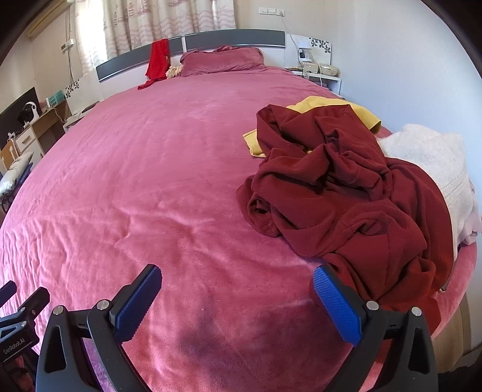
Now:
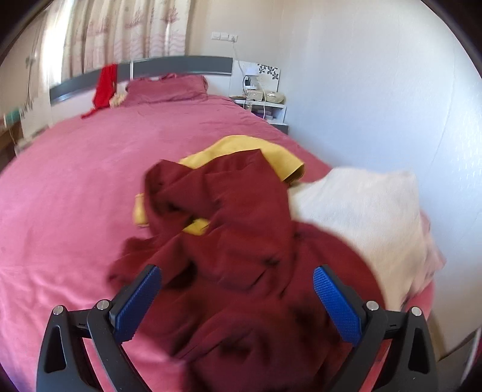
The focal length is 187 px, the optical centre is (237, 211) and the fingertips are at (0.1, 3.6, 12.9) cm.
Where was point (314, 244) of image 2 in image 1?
[403, 168]
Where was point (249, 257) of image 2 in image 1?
[368, 167]
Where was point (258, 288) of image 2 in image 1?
[376, 190]
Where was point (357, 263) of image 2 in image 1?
[432, 184]
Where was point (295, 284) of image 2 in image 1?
[396, 192]
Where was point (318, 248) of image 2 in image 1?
[407, 170]
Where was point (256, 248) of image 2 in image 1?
[371, 162]
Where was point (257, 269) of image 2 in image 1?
[375, 175]
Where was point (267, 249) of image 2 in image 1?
[377, 164]
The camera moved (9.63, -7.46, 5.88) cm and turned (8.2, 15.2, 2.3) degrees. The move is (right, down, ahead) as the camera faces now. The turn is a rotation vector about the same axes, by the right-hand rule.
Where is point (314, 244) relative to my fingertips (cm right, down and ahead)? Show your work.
Match in image 1: (403, 168)
Lens distortion: too large to triangulate
Depth ~ 18.9 cm
Right of the camera ~ 8.4 cm
Down from the camera ~ 3.6 cm
Offset = (right, down, depth) - fingertips = (8.4, 3.6, 18.9) - (0.1, 3.6, 12.9) = (8.3, 0.0, 6.0) cm
Is that point where the fingertips would close? no
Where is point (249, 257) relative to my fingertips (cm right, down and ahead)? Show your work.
Match in image 1: (368, 167)
Lens distortion: too large to triangulate
Depth ~ 17.9 cm
Right of the camera ~ 1.1 cm
Down from the camera ~ 4.6 cm
Offset = (right, down, depth) - fingertips = (1.1, 4.6, 17.9) - (0.1, 3.6, 12.9) = (1.0, 1.0, 5.0) cm
Is that point where the fingertips would close? no
